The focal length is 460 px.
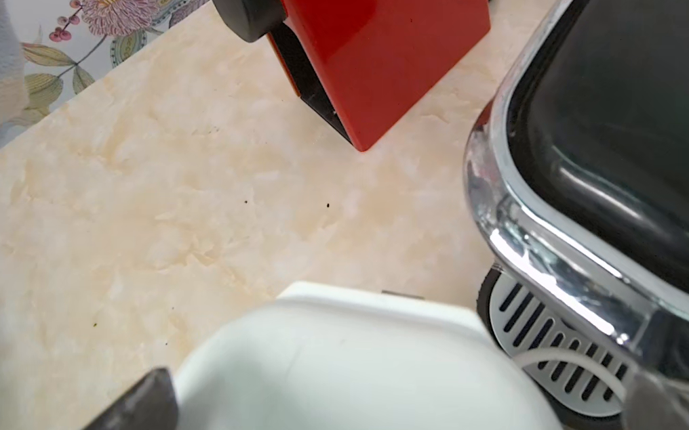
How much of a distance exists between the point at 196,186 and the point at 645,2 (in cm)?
38.6

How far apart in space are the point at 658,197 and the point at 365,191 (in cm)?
28.9

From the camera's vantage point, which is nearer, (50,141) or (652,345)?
(652,345)

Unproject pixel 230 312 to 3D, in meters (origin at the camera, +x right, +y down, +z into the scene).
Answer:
(-0.083, 0.065, 0.370)

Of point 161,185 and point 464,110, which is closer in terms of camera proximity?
point 464,110

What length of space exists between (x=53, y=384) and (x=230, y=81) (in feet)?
0.899

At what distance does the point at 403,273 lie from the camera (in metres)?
0.341

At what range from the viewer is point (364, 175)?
1.249 ft

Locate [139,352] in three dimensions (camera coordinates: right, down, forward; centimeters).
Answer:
(-15.0, 9.2, 38.1)

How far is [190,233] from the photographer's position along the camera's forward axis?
409mm

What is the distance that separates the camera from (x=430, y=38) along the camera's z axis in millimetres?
366

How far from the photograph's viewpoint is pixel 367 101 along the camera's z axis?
1.192 feet

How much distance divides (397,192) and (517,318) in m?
0.130

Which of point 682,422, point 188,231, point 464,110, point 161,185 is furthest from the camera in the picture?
point 161,185

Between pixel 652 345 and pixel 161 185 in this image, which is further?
pixel 161 185

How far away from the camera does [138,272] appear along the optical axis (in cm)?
40.9

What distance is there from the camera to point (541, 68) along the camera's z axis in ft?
0.364

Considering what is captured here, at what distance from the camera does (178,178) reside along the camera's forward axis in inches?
17.23

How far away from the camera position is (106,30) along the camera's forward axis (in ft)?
1.927

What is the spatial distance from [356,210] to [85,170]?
281 millimetres

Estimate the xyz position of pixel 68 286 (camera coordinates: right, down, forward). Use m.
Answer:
(-0.227, 0.052, 0.425)

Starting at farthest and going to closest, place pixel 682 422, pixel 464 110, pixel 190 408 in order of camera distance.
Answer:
pixel 464 110, pixel 190 408, pixel 682 422

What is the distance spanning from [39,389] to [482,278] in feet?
1.119
